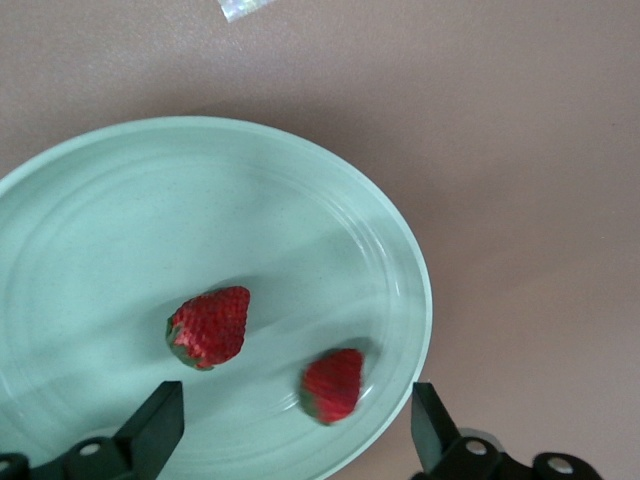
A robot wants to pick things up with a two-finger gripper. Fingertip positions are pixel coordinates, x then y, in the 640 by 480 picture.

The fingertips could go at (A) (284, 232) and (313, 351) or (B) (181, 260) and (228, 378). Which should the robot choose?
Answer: B

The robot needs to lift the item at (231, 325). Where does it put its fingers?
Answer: [[142, 321], [269, 327]]

